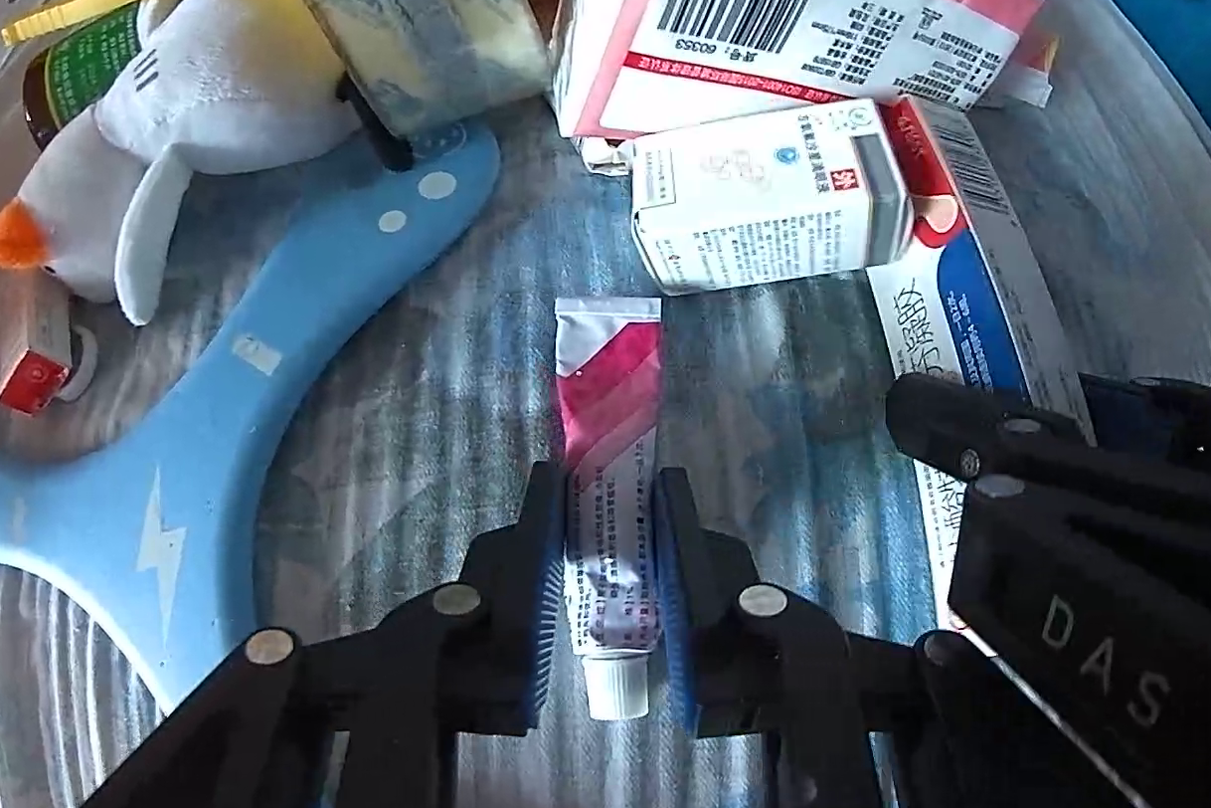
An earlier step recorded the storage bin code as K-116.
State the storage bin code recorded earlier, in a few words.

K-116

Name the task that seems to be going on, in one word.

Grasping

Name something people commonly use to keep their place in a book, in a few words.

A bookmark

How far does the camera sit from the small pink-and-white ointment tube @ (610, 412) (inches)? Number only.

4.9

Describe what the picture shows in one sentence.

A black gripper has its jaws on either side of a pink-and-white tube, with printed boxes, a plush toy and a blue curved object around it on a streaky blue-grey surface.

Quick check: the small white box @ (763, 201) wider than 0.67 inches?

Yes

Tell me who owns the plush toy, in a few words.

Can't tell from the photo.

